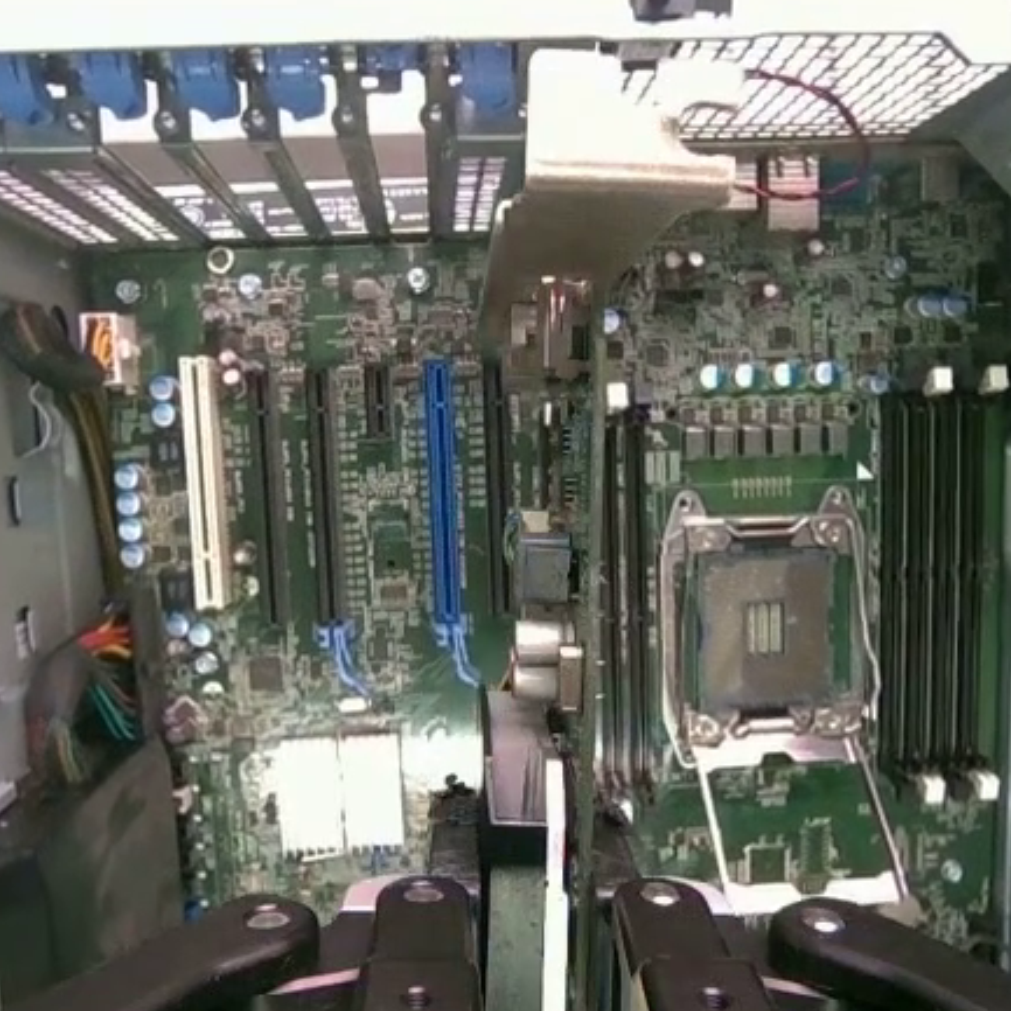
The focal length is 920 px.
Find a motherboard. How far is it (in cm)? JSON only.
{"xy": [360, 482], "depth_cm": 32.6}
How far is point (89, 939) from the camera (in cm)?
24.0
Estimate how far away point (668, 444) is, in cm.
33.0
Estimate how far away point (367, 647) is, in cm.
33.2
